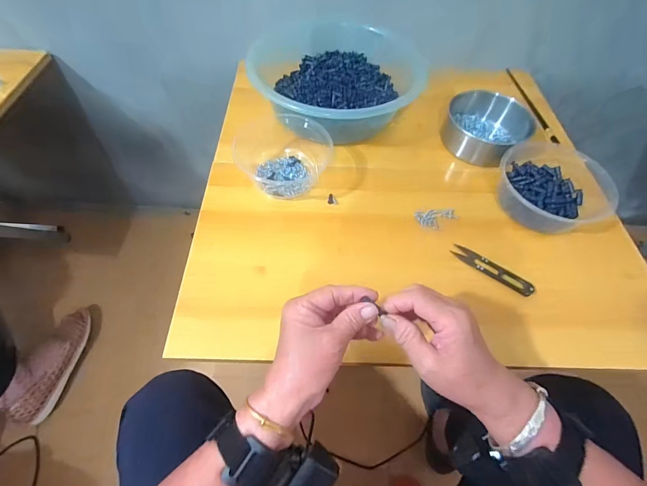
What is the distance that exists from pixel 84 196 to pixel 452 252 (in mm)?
980

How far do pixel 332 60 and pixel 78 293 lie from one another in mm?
876

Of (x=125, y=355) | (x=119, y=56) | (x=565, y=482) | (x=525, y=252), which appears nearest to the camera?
(x=565, y=482)

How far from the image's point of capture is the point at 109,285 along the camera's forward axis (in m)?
0.911

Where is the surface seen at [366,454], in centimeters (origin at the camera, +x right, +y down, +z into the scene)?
(8.7, 43.6, 68.9)

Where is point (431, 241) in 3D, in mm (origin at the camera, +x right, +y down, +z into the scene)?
(142, -2, 439)

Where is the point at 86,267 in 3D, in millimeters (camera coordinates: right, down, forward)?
(-678, 70, 925)

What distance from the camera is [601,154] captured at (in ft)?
2.668

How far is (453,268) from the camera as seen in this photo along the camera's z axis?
0.422 meters

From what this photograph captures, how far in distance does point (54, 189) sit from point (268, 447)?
1.006 metres

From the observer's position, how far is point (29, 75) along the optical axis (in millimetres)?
595

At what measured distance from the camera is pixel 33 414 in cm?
66.9

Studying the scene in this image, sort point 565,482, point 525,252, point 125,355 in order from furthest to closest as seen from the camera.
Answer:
point 125,355 > point 525,252 > point 565,482

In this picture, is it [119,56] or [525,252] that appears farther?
[119,56]

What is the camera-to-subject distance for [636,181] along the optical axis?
0.884m

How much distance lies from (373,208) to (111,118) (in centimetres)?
67.1

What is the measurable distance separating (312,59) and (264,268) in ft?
1.324

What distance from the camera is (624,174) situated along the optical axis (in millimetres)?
873

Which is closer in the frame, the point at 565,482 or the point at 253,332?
the point at 565,482

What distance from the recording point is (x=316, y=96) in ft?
1.772

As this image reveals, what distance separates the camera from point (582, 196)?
1.513ft

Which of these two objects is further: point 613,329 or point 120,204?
point 120,204

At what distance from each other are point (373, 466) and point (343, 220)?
1.782ft
